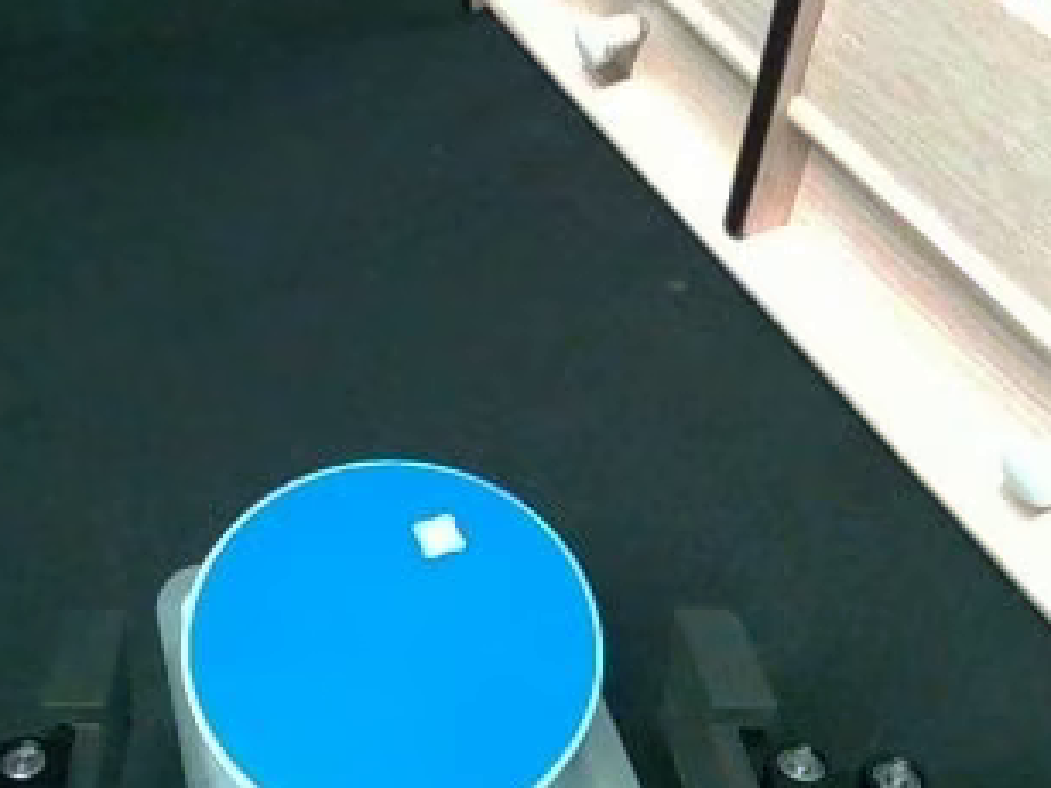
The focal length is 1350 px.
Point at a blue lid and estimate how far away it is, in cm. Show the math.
Position in the image: (395, 662)
Endpoints: (190, 647), (600, 647)
Span in the image = 600 - 190 = 410 px
Actual span ≈ 4.9 cm
Depth = focal length · actual span / span in the image = 1350 · 4.9 / 410 = 16.1 cm
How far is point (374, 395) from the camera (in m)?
0.272
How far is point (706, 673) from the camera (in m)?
0.150
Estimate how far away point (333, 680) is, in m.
0.154
